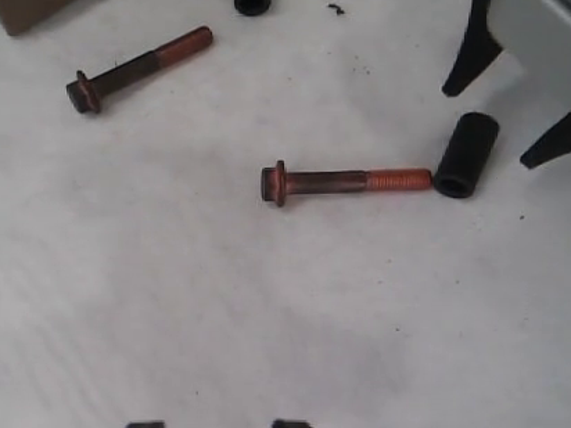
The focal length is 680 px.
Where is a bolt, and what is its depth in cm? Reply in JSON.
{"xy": [88, 92], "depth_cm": 30.7}
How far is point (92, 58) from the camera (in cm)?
32.8
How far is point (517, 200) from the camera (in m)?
0.296
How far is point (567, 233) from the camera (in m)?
0.291
